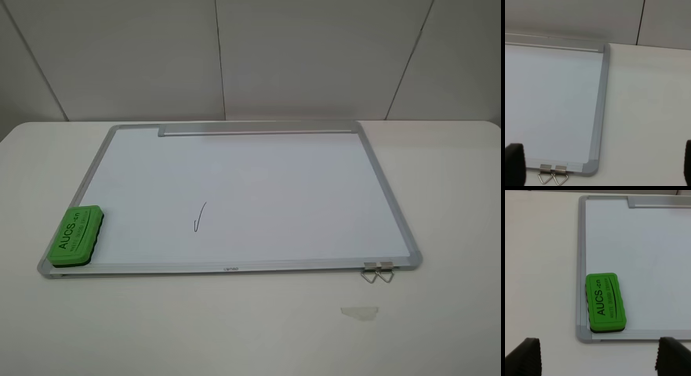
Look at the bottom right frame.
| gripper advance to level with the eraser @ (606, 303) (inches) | 10.5 |
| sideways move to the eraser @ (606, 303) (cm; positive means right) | +2.0 |
